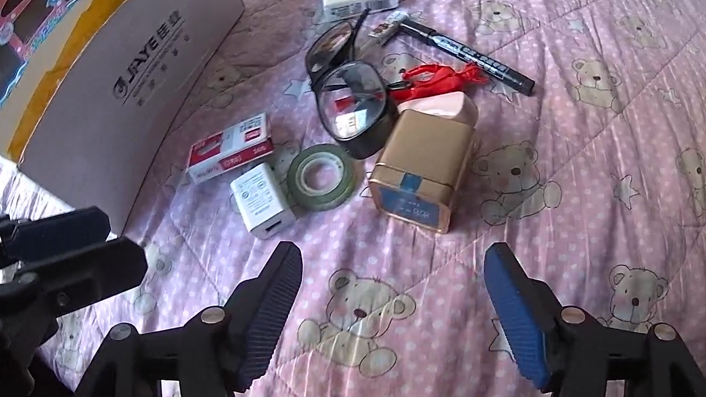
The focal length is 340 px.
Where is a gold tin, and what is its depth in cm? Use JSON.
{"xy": [415, 179], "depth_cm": 17.8}
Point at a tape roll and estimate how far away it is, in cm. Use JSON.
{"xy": [326, 154], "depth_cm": 23.8}
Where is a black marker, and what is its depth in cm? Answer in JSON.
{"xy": [495, 69], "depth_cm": 26.0}
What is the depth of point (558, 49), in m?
0.283
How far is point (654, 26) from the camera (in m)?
0.297
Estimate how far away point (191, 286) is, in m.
0.198
